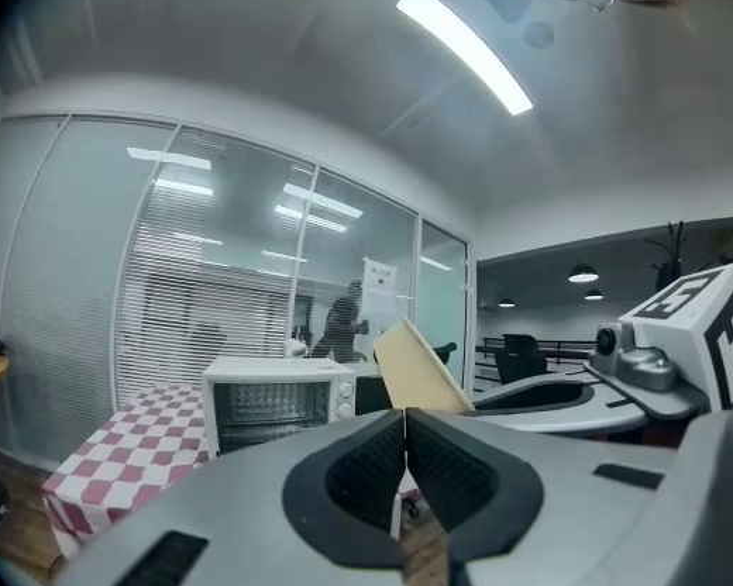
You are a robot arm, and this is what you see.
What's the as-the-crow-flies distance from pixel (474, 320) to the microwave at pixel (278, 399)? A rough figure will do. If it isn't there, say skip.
2.3 meters

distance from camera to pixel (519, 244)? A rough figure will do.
2.0 meters

